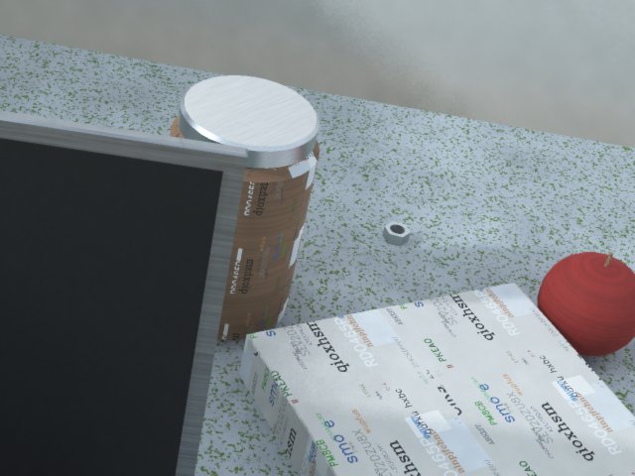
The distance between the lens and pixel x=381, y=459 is 64.0 centimetres.
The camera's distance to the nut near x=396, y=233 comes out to 85.0 centimetres.
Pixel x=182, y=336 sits 54.9 centimetres from the camera.
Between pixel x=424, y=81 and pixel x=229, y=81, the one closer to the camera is pixel x=229, y=81.
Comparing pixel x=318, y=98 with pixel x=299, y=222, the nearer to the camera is pixel x=299, y=222.
